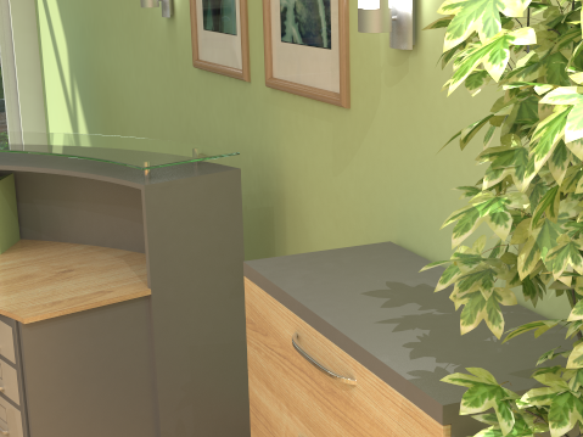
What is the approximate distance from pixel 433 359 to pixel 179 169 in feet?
5.91

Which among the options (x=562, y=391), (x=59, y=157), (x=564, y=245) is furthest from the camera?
(x=59, y=157)

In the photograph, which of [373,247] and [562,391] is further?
[373,247]

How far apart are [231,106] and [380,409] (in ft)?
7.81

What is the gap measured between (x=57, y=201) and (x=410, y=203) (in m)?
1.78

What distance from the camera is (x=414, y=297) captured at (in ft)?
8.78

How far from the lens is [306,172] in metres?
3.80

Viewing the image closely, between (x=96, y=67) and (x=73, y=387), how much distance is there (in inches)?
143

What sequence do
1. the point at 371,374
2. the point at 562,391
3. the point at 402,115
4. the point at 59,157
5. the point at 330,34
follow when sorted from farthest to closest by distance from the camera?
the point at 59,157 > the point at 330,34 > the point at 402,115 > the point at 371,374 > the point at 562,391

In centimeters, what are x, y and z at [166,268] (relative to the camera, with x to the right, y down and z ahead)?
(-44, 17, 372)

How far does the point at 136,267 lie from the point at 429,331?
5.83 ft

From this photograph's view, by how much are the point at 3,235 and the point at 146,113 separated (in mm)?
1737

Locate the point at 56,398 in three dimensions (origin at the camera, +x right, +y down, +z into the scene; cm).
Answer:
(-79, 61, 357)

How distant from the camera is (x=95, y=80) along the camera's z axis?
6.95 metres

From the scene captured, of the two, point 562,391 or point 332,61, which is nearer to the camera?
point 562,391

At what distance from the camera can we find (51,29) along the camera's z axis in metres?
8.24

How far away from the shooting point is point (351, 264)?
9.77 feet

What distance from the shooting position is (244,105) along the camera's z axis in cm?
433

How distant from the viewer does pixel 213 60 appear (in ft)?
15.2

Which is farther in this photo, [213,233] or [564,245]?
[213,233]

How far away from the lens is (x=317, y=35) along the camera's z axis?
3575 millimetres

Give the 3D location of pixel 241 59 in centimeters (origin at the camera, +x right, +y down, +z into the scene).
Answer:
(-20, -63, 429)

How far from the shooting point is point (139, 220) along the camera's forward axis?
4.13 metres
